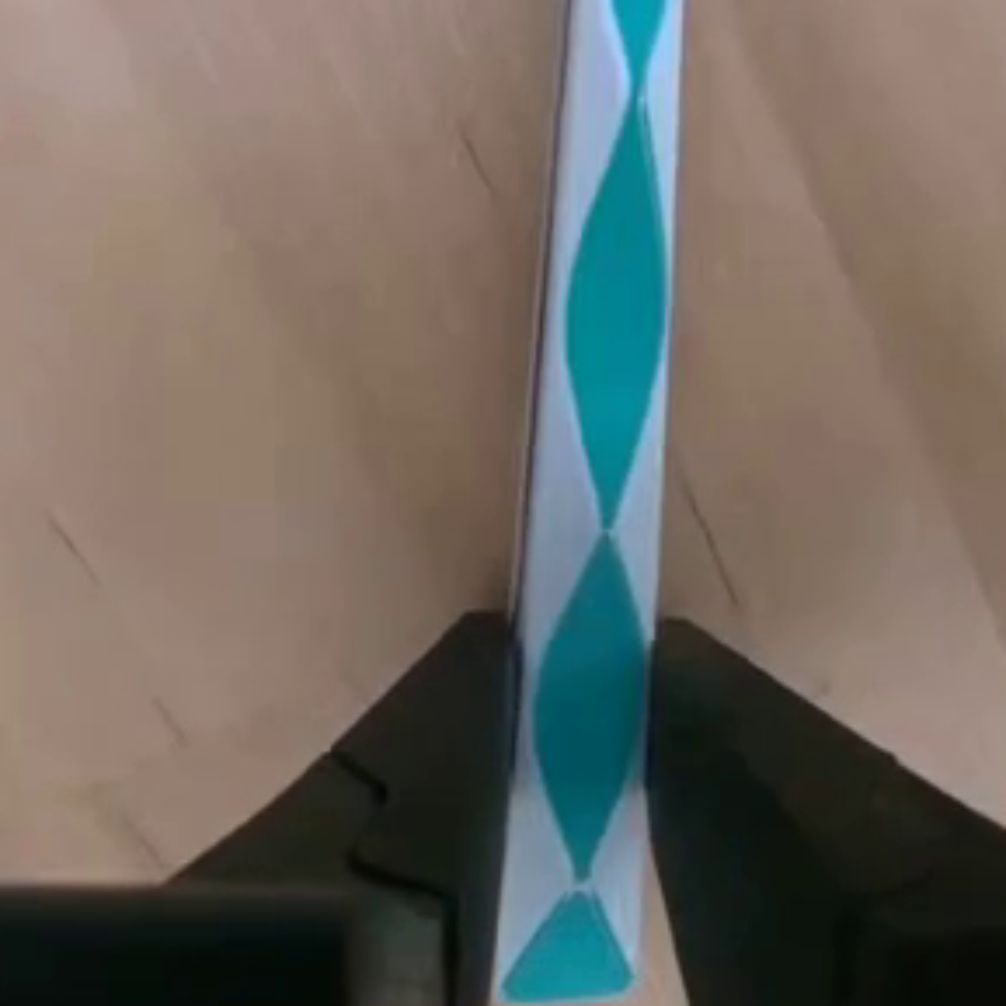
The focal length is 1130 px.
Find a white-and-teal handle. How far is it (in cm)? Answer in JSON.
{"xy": [572, 910], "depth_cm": 9.9}
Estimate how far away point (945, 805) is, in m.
0.070
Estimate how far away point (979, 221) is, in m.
0.092
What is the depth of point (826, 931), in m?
0.069
